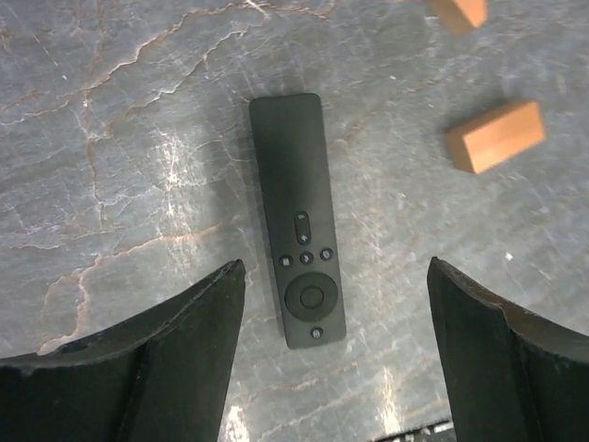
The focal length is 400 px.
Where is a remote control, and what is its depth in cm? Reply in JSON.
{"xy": [288, 132], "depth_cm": 21.3}
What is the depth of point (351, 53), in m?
0.222
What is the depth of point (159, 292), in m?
0.230
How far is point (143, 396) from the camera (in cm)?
7.4
